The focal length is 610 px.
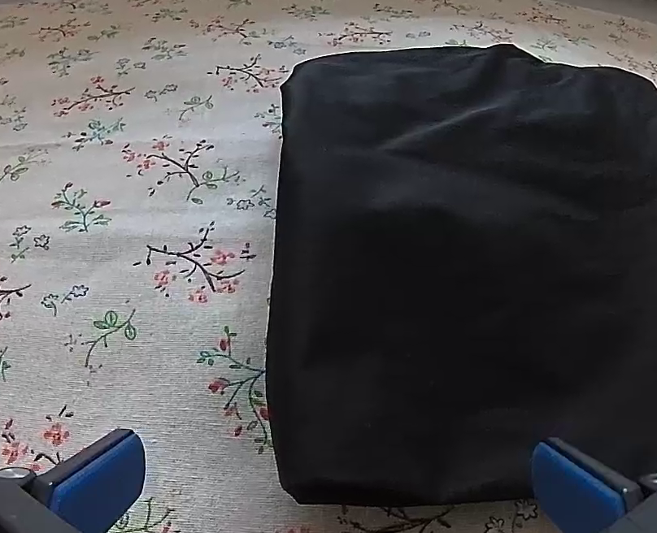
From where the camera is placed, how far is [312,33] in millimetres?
463

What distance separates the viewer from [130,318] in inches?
9.66

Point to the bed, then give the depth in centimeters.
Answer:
[32, 231], 28.7 centimeters

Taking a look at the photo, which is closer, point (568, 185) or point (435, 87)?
point (568, 185)

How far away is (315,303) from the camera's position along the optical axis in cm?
19.1

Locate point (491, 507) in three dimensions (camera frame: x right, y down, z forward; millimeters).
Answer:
(55, 81, 187)

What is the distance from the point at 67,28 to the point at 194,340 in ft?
1.33

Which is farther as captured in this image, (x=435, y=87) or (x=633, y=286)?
(x=435, y=87)

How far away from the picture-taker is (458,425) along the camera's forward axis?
0.612ft

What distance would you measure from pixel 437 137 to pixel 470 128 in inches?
0.98

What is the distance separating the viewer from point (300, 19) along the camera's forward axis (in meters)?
0.49

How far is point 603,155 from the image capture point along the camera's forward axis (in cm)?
29.2

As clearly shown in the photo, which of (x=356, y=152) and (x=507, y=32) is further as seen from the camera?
(x=507, y=32)

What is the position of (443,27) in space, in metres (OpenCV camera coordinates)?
(0.097, -0.206, 0.482)

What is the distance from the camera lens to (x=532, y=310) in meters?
0.22

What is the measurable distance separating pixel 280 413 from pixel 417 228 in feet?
0.29

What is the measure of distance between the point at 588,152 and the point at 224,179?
194mm

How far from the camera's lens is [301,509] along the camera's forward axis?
18.6 cm
